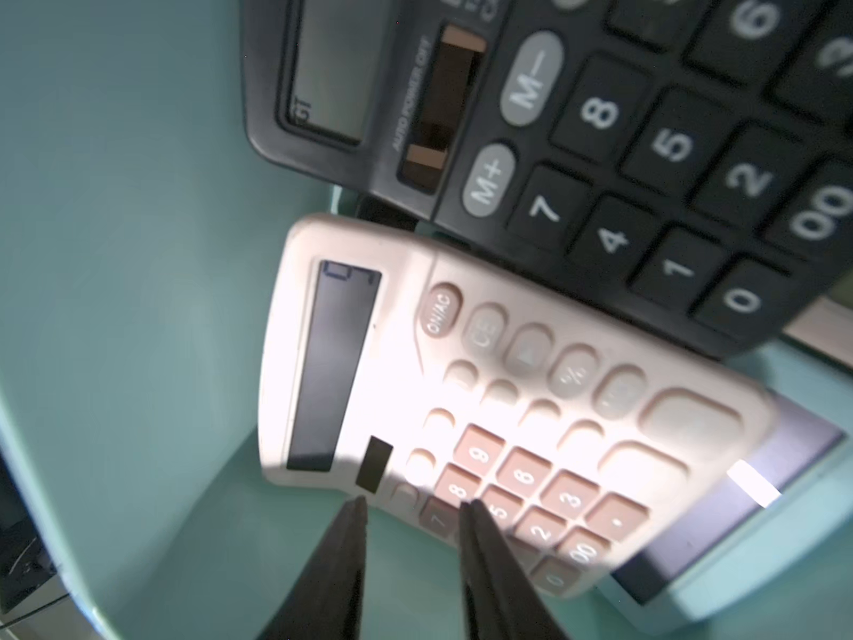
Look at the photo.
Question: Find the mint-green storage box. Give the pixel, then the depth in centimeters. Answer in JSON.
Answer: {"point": [86, 277], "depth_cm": 7.7}

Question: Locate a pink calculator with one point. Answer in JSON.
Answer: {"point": [528, 416]}

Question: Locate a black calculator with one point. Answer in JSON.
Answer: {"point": [695, 166]}

